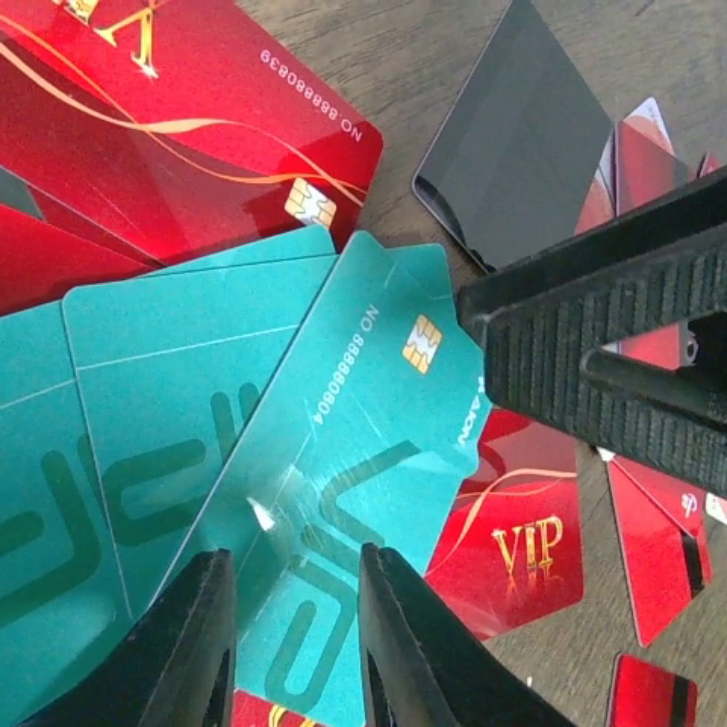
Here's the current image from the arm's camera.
By the rule that equal-sized things look smaller with distance, which of two equal-sized objects at these positions would seem largest, the red VIP card at pixel <158, 114> or the black card at pixel <505, 174>?
(1) the red VIP card (2) the black card
1
Comparing closeness to the camera, which of these claims is accurate: the red VIP card at pixel <158, 114> is nearer or the black card at pixel <505, 174> is nearer?
(1) the red VIP card is nearer (2) the black card is nearer
1
Sweeping sideways from the photo's centre, which direction gets you to the edge without ever passing the red VIP card at pixel <158, 114>, right or left?
(1) left (2) right
2
So that the arms' paths don't cross, which object should the left-hand arm in the image handle, the teal VIP card at pixel <353, 453> or the red VIP card at pixel <158, 114>?
(1) the red VIP card (2) the teal VIP card
1
Which of the black card at pixel <505, 174> or the teal VIP card at pixel <353, 453> would a right-to-left scan of the image pass over first?
(1) the teal VIP card (2) the black card
2
